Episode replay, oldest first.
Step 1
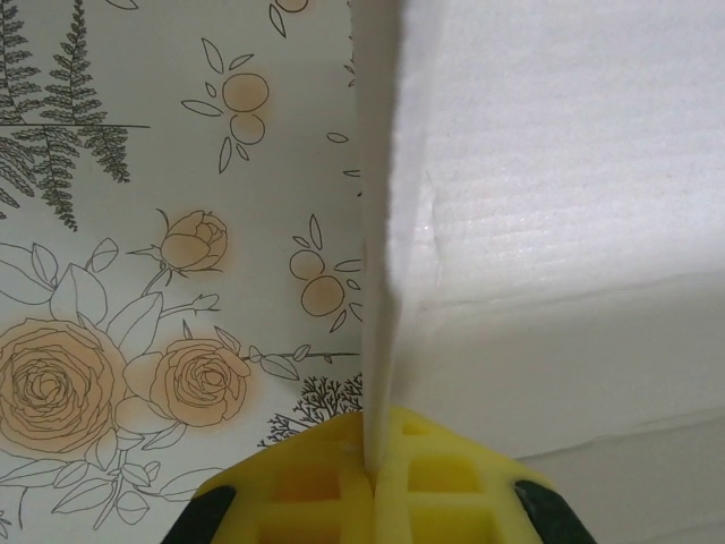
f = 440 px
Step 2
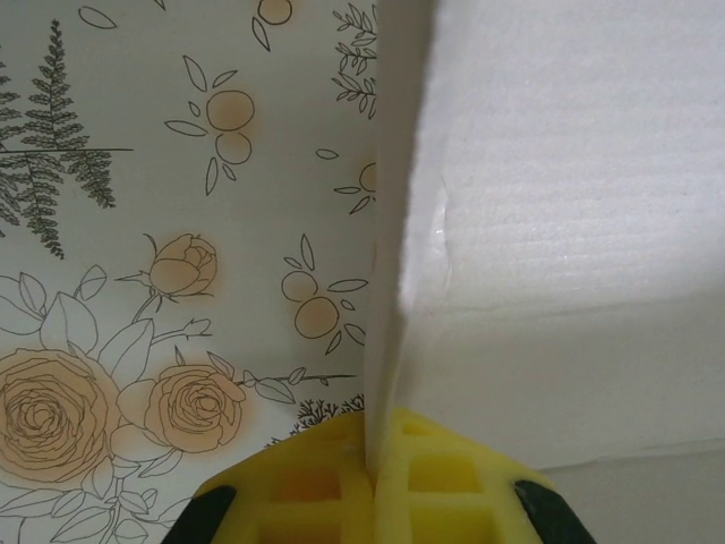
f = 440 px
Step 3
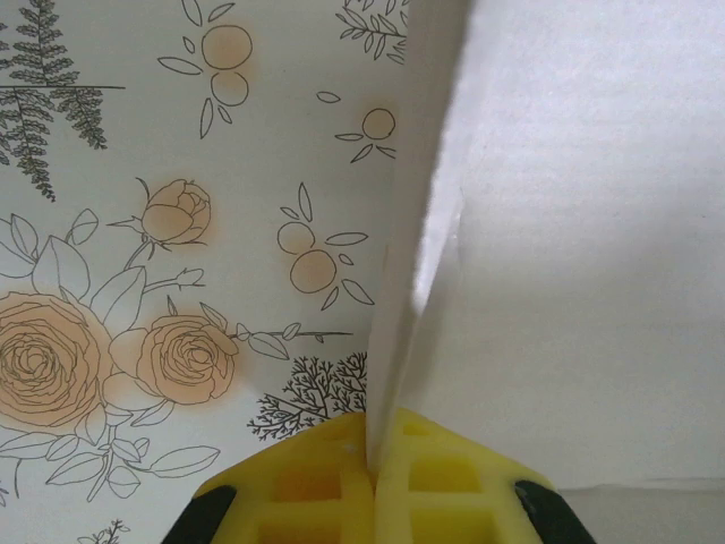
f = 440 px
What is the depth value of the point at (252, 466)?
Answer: Approximately 2.7 inches.
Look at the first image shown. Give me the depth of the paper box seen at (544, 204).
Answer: Approximately 4.5 inches.
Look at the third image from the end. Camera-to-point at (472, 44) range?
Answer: Approximately 4.3 inches.
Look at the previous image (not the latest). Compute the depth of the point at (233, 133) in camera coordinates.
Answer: Approximately 4.7 inches.
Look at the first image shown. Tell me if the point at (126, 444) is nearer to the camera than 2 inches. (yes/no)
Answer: No.
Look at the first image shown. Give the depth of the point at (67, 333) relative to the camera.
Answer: Approximately 4.8 inches.
